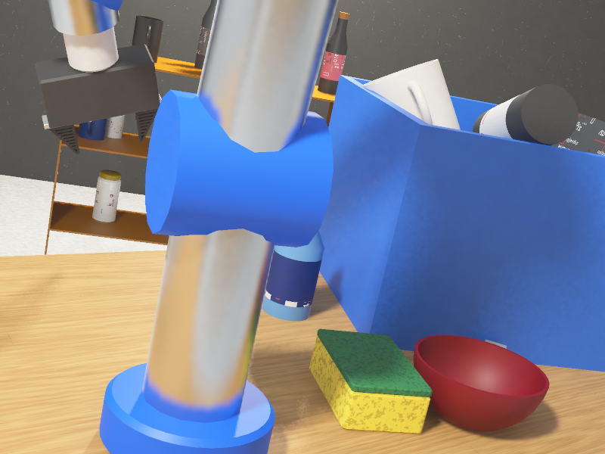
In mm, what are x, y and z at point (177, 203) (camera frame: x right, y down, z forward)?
(-74, -14, 532)

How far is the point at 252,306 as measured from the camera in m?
0.59

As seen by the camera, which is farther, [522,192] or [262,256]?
[522,192]

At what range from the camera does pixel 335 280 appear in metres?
1.00

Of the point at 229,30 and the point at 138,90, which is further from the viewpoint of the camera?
the point at 138,90

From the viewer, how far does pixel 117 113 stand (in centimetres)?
100.4

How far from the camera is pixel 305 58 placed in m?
0.53

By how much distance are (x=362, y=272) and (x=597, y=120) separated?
0.33 m

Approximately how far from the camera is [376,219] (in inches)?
35.17

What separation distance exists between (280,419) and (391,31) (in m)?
3.32

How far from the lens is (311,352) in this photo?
0.83 meters

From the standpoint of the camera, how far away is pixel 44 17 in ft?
11.59

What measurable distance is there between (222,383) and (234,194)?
0.436ft

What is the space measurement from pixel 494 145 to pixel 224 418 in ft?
1.26

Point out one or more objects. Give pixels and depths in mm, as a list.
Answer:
- sponge [369, 382]: 699 mm

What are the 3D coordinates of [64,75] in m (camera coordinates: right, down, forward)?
(-0.253, -0.162, 0.962)

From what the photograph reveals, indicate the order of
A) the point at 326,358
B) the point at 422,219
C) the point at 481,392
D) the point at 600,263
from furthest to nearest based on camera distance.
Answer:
the point at 600,263, the point at 422,219, the point at 326,358, the point at 481,392

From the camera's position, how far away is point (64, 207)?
2632 mm
